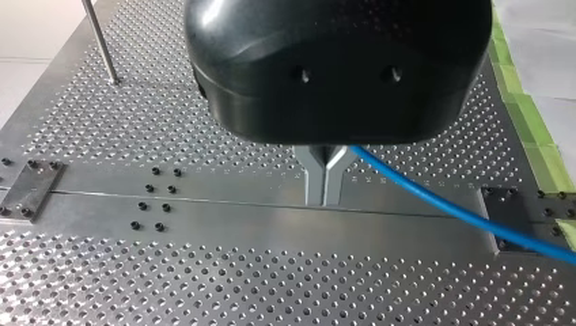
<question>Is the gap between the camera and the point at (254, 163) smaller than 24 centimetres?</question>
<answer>no</answer>
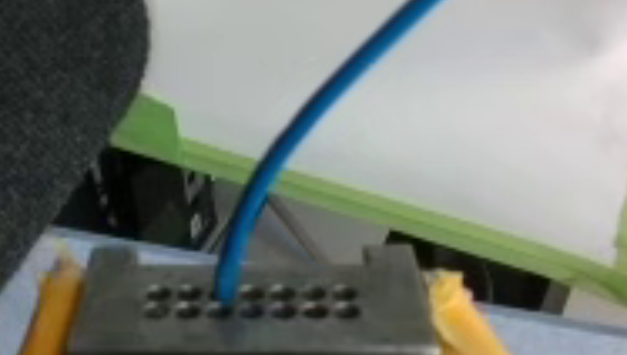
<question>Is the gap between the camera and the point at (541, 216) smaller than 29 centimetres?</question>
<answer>no</answer>
